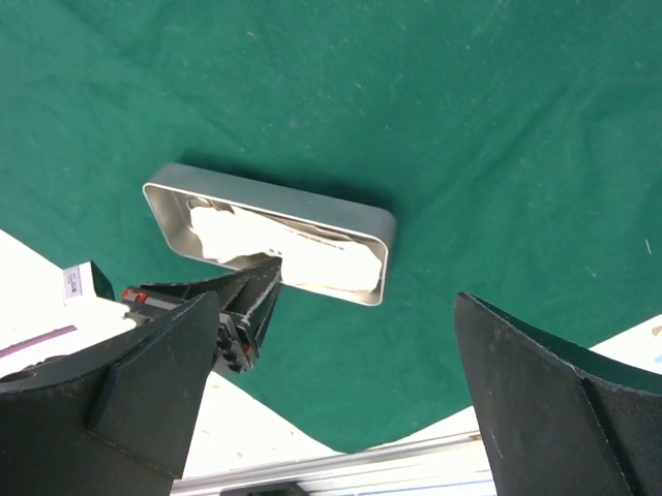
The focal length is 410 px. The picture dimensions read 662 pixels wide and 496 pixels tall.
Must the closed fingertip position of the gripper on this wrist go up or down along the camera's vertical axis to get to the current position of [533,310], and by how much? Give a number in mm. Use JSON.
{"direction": "down", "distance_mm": 28}

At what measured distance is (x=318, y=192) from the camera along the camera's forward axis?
32.6cm

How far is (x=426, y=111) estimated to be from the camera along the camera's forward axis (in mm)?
269

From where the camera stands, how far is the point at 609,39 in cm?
22.1

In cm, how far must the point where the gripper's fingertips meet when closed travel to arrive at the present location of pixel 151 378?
6.9

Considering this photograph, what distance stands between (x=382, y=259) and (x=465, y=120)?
11.0 centimetres

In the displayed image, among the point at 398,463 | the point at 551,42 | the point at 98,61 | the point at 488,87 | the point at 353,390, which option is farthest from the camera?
the point at 398,463

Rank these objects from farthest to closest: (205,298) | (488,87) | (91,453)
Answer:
(488,87), (205,298), (91,453)

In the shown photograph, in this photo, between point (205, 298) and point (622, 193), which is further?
point (622, 193)

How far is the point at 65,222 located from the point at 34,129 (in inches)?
4.05

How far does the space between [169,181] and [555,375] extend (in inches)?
12.01

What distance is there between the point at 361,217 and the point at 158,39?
195 millimetres

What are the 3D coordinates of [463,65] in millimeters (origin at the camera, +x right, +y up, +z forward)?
(76, 116, 248)

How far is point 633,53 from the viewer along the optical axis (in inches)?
8.72

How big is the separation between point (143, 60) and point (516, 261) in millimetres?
323

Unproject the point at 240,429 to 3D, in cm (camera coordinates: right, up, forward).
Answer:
(-14.3, -25.4, 58.7)

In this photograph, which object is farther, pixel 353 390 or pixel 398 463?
pixel 398 463

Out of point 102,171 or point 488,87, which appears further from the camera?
point 102,171

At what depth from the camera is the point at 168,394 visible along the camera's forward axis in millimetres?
107

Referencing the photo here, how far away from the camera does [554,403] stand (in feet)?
0.265

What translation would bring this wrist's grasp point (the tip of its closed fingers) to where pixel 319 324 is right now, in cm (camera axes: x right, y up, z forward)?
(-1.9, -5.4, 26.5)

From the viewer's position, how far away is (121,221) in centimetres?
40.7

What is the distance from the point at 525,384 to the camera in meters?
0.093

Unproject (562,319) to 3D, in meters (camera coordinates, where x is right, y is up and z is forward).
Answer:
(0.183, -0.054, 0.332)

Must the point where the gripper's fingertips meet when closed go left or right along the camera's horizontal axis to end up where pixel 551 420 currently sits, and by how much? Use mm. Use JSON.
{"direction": "right", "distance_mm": 45}

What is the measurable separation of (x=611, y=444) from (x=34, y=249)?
0.577 m

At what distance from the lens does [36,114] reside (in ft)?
1.180
